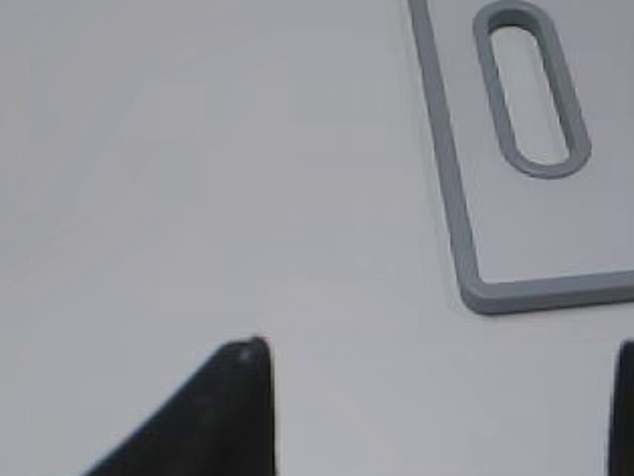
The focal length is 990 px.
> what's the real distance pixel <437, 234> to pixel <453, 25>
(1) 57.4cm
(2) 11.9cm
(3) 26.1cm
(2) 11.9cm
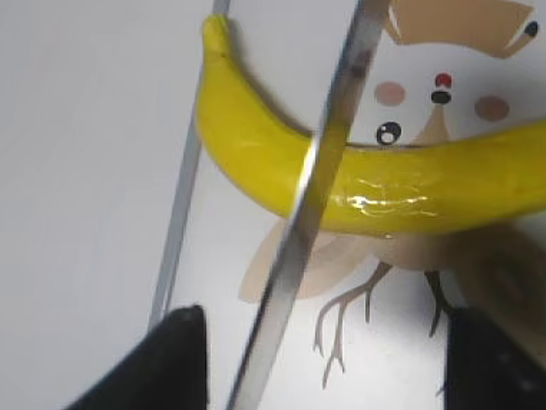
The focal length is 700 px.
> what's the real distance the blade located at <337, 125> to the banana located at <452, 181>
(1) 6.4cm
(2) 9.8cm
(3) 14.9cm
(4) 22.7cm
(1) 6.4cm
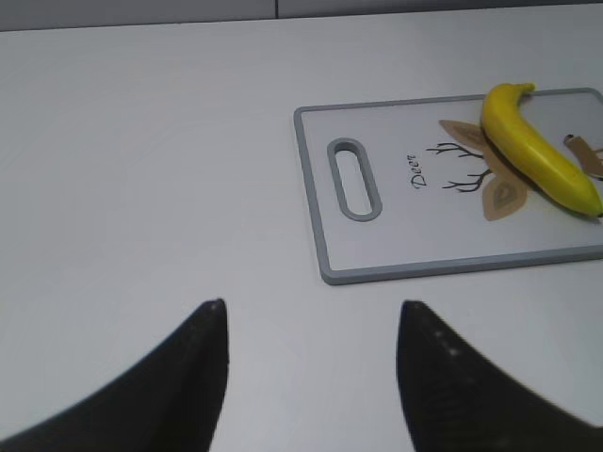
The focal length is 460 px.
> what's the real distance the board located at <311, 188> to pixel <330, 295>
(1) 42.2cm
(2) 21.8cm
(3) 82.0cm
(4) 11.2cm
(4) 11.2cm
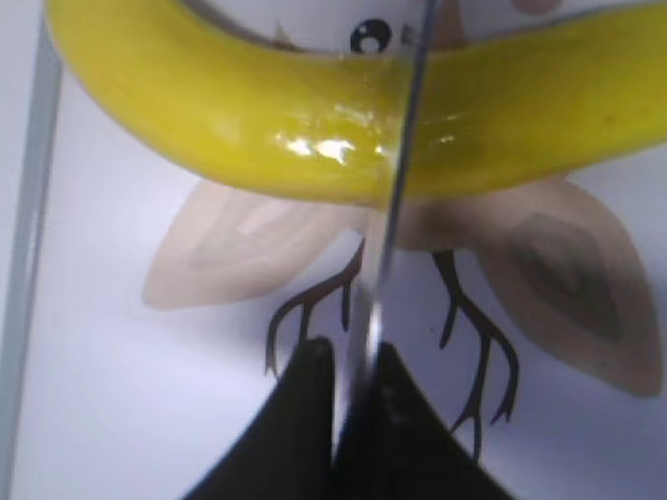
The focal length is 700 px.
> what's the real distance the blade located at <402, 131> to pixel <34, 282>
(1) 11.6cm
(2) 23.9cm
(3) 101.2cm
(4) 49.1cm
(1) 11.6cm
